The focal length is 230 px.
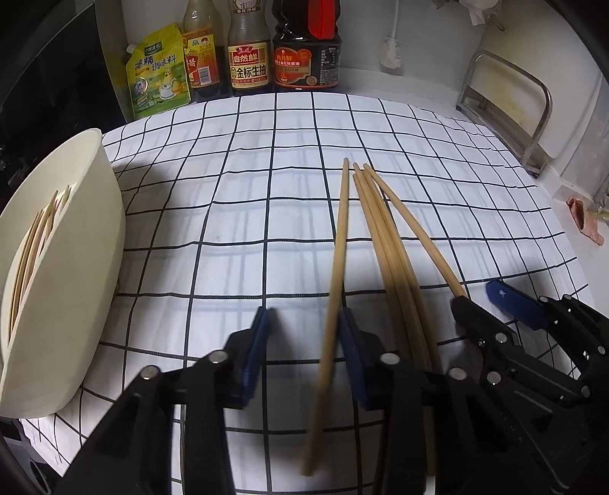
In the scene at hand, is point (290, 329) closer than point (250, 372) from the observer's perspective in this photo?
No

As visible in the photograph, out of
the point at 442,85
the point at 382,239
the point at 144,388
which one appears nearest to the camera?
the point at 144,388

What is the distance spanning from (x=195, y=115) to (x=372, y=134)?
0.226 meters

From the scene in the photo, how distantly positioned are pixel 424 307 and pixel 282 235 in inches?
4.13

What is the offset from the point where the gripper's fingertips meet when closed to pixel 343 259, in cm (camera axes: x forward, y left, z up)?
(1.9, -2.6, 3.3)

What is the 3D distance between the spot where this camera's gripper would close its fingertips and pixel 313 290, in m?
0.017

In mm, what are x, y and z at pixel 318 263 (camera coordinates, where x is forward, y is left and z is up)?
(148, -9, -5)

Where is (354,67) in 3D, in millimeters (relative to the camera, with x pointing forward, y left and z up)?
(315, -91, 341)

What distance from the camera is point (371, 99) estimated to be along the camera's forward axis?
25.8cm

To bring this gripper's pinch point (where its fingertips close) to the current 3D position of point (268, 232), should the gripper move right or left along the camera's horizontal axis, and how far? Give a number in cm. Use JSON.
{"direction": "left", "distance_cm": 2.4}

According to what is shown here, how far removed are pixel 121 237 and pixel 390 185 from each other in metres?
0.227

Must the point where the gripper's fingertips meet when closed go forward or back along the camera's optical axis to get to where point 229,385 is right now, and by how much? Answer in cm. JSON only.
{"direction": "back", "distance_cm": 6.2}

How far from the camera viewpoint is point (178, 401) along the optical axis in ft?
0.204

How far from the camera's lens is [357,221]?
0.168 m

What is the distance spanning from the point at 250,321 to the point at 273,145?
177 millimetres

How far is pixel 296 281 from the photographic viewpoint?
0.142 metres

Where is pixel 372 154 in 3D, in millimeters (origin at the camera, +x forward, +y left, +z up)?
(215, -70, 103)

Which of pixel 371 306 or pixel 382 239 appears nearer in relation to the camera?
pixel 371 306

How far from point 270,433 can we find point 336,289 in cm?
9.2

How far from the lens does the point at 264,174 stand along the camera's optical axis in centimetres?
19.3

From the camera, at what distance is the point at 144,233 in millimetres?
160

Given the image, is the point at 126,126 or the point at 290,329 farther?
the point at 126,126

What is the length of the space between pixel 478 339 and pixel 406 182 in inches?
5.96

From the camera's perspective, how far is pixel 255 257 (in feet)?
0.492

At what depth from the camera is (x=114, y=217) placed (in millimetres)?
125

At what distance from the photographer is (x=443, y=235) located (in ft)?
0.537

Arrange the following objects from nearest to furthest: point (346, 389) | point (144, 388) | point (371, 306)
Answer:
point (144, 388) < point (346, 389) < point (371, 306)
